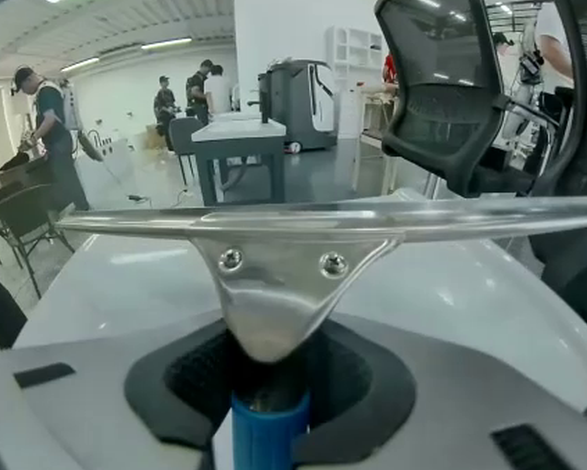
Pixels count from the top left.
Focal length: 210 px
Of pixel [194, 64] and pixel [325, 46], the more distant from the viewpoint is pixel [194, 64].
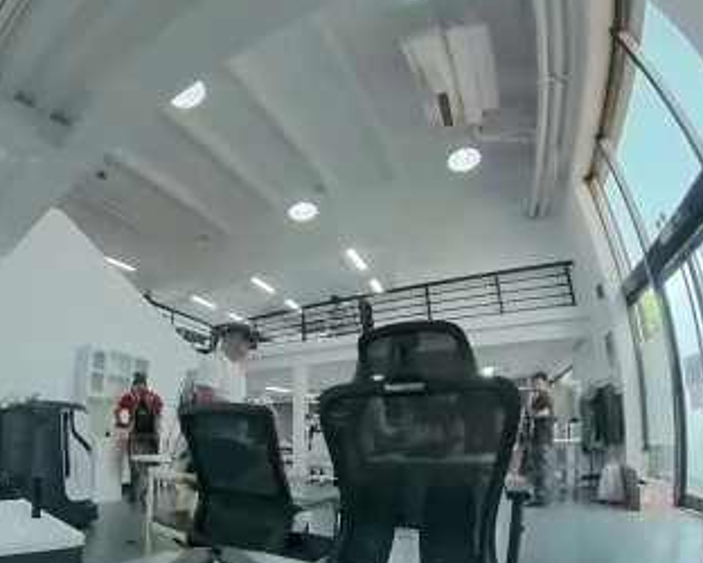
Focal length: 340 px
Of pixel [321, 84] and pixel [512, 242], the more distant from the viewpoint is pixel [512, 242].
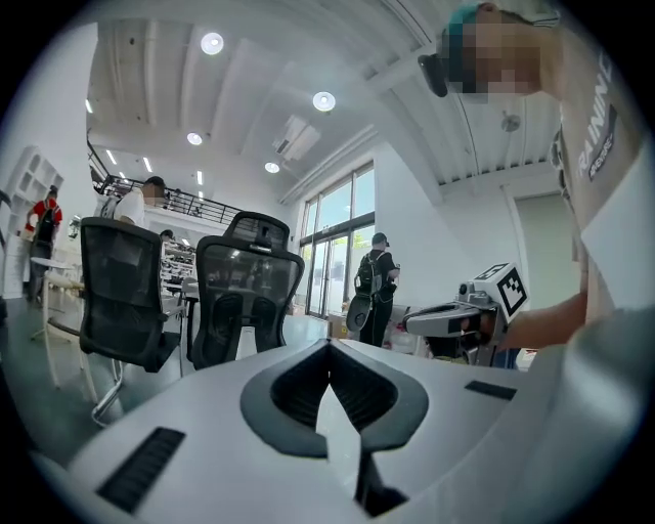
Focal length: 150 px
Of pixel [232, 178] and pixel [278, 281], the more distant from the viewpoint is pixel [232, 178].
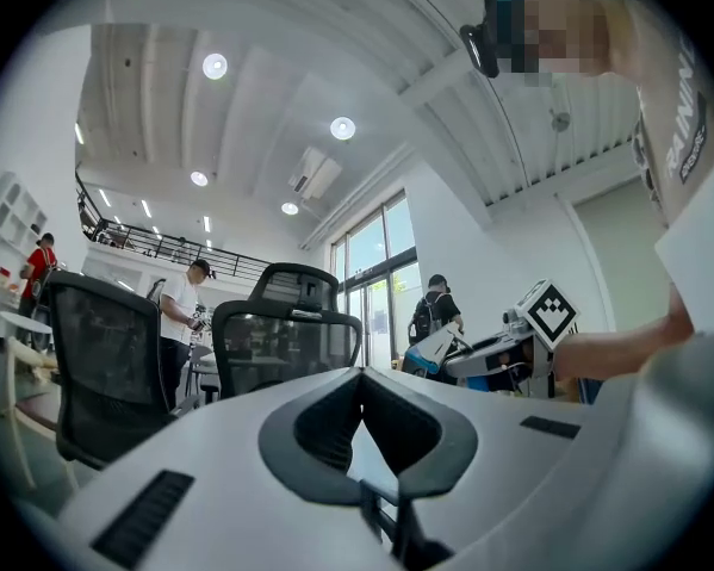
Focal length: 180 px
Of pixel [459, 173] and pixel [221, 235], the more distant from the viewpoint is pixel [221, 235].
